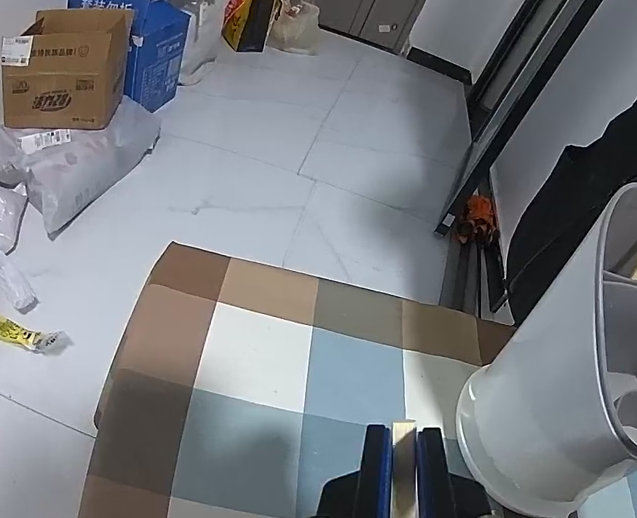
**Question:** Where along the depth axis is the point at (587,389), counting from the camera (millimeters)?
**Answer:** ~156 mm.

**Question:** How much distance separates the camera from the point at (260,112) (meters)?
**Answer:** ~1.340 m.

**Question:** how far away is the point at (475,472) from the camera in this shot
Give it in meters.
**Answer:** ~0.224 m.

